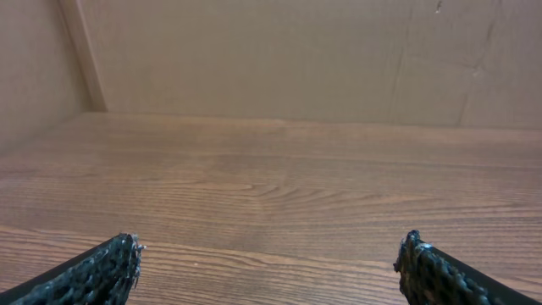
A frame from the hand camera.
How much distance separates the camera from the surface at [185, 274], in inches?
11.1 in or so.
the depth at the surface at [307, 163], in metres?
Approximately 0.464 m.
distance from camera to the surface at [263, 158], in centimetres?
The depth is 48.0 cm.
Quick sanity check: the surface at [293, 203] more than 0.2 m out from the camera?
Yes.
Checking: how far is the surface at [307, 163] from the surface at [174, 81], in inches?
That's roughly 14.5 in.
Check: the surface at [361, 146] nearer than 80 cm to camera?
Yes.
